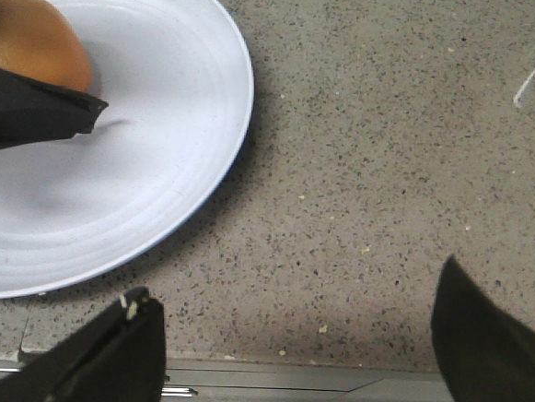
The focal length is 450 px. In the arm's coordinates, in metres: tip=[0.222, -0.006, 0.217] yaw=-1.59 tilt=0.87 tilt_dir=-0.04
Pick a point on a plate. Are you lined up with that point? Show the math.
Plate: pixel (85, 202)
Where the gripper would land, going straight down: (292, 376)
Gap right in the picture: about -0.110 m
Gap up in the picture: about 0.087 m
Picture right, in the arm's axes = (cos(yaw), sin(yaw)) = (cos(-1.59), sin(-1.59)) = (-0.019, -1.000)
Picture up, in the arm's axes = (-sin(yaw), cos(yaw)) = (1.000, -0.019)
Move = gap right * picture right + gap up * picture up = -0.110 * (-0.019, -1.000) + 0.087 * (1.000, -0.019) = (0.089, 0.108) m
New position = tip + move = (0.222, -0.006) + (0.089, 0.108) = (0.311, 0.102) m
Length of the move = sqrt(0.089^2 + 0.108^2) = 0.140 m
Lined up (within 0.02 m)? 0.140 >= 0.02, so no
